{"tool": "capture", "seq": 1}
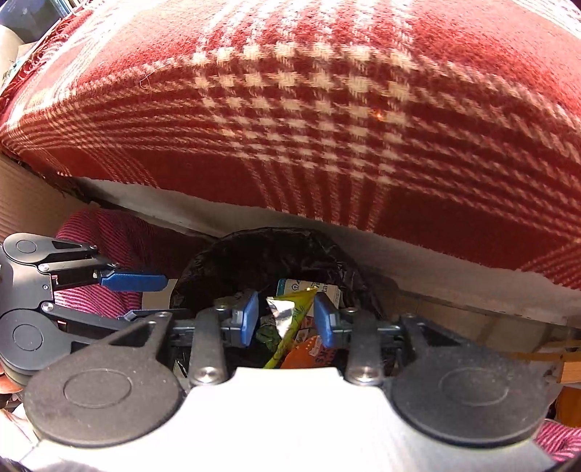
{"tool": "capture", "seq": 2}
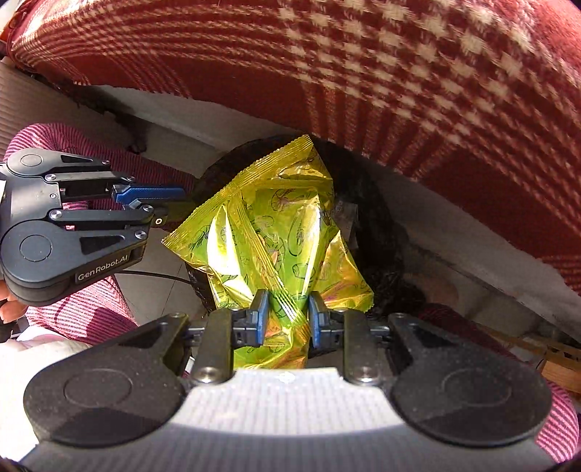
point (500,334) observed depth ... 0.558 meters
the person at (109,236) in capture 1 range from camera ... 0.375 meters
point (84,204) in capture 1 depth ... 0.713 meters
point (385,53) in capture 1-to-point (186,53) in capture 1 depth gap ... 0.026 meters
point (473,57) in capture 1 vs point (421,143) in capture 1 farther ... Point (421,143) in capture 1
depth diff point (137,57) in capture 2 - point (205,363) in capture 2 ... 0.104 meters
